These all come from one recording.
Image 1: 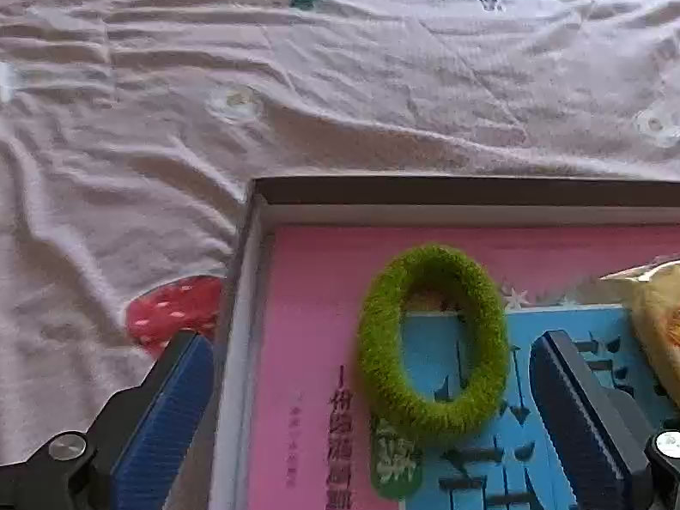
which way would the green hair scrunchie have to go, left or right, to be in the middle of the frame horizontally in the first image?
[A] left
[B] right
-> A
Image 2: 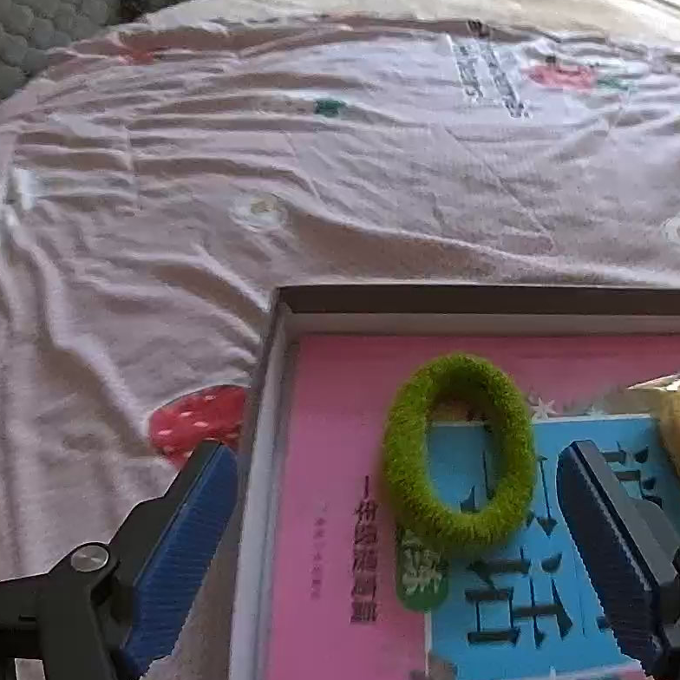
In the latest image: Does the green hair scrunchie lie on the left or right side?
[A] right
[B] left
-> A
